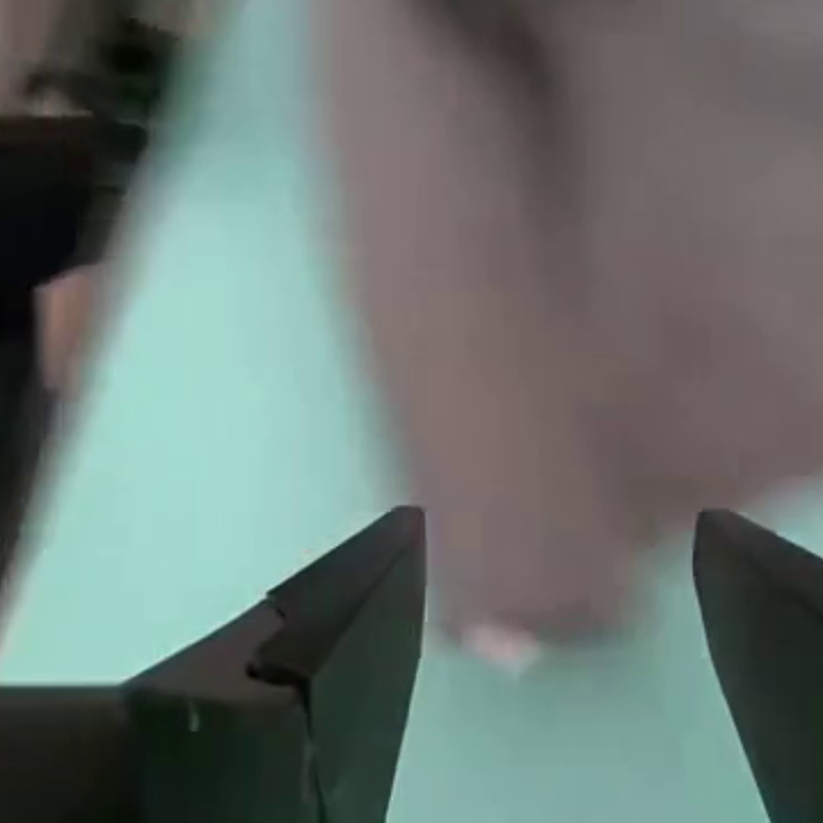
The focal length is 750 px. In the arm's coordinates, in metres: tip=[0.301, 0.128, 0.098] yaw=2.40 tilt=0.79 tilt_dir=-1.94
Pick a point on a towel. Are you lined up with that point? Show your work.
Towel: pixel (734, 273)
Where the gripper would land if lowered straight down: (654, 612)
Offset right in the image ≈ 0.032 m
Offset up in the image ≈ 0.098 m
Image right, in the arm's axes = (cos(yaw), sin(yaw)) = (cos(2.40), sin(2.40)) = (-0.737, 0.675)
Image up, in the arm's axes = (-sin(yaw), cos(yaw)) = (-0.675, -0.737)
Move = offset right × image right + offset up × image up = 0.032 × (-0.737, 0.675) + 0.098 × (-0.675, -0.737) = (-0.090, -0.051) m
New position = tip + move = (0.301, 0.128) + (-0.090, -0.051) = (0.211, 0.077) m
Length of the move = √((-0.090)² + (-0.051)²) = 0.103 m
Lined up (within 0.02 m)? 0.103 ≥ 0.02, so no
